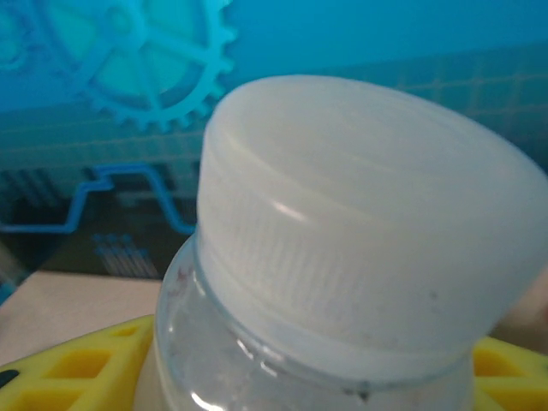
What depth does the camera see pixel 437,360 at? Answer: Estimated at 69mm.
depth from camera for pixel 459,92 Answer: Depth: 361mm.
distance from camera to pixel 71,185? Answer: It's about 609mm away.
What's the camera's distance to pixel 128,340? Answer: That's 74mm.
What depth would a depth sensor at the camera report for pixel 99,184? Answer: I'd say 589mm.
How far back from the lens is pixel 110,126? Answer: 503mm, roughly.
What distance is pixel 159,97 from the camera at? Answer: Looks like 452mm.
